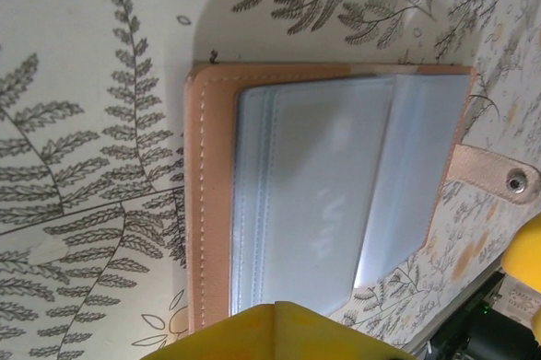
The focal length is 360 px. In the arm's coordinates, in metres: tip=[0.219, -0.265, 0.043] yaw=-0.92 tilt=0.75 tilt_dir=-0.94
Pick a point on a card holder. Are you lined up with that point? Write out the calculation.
Card holder: at (315, 175)
Where the gripper would land if it went straight down: (232, 287)
Offset right in the image ≈ 0.031 m
Offset up in the image ≈ 0.026 m
Image right, in the arm's axes = (cos(yaw), sin(yaw)) = (cos(-0.92), sin(-0.92)) = (0.606, -0.796)
Image up, in the arm's axes = (-sin(yaw), cos(yaw)) = (0.796, 0.606)
Move = offset right * image right + offset up * image up = 0.031 * (0.606, -0.796) + 0.026 * (0.796, 0.606) = (0.039, -0.009) m
Target = tip + move = (0.219, -0.265) + (0.039, -0.009) = (0.258, -0.274) m
Distance to move = sqrt(0.039^2 + (-0.009)^2) = 0.040 m
Lined up (within 0.02 m)? 0.040 >= 0.02, so no
